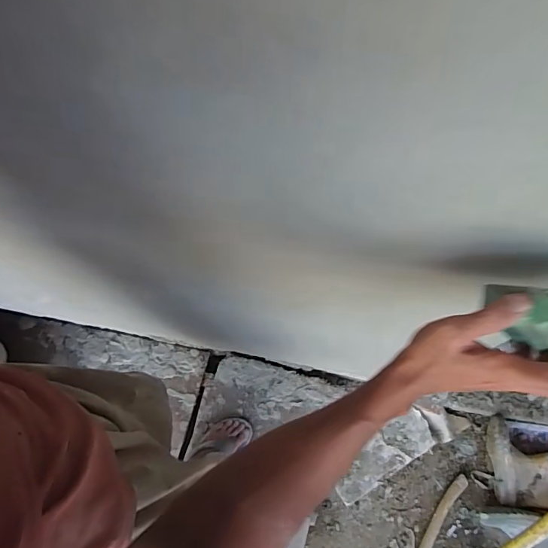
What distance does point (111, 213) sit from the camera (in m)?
0.53

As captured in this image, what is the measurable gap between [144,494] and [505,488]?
1.06 meters

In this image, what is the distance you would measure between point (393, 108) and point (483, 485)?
4.253 ft

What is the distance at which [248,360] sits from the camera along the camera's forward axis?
1.34m

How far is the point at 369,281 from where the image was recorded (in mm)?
507

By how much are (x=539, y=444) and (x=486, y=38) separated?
1.37 metres

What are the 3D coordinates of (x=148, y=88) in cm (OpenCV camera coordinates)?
(-8.0, -12.3, 30.5)

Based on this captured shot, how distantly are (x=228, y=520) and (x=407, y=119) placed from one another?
0.33 metres

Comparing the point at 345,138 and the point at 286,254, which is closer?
the point at 345,138

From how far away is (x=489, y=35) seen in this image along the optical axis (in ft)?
0.68

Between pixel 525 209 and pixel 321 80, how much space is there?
0.609 feet

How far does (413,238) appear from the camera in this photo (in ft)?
1.29

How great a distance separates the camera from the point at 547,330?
1.008ft

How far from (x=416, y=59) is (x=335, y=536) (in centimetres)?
129.5

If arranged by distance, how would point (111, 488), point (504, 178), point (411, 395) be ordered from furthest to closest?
point (111, 488) > point (411, 395) > point (504, 178)

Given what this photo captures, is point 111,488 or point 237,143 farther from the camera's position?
point 111,488

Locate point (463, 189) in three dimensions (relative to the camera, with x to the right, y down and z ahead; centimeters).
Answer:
(14.5, -6.4, 30.4)

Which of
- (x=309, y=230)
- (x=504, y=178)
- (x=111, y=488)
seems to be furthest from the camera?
(x=111, y=488)

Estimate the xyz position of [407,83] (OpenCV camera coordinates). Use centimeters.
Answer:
(8.0, -11.1, 24.4)

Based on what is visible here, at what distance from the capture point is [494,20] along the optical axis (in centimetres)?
20.0

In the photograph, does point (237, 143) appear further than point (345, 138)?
Yes

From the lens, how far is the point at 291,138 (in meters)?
0.31

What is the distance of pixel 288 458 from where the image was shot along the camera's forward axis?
1.150 ft
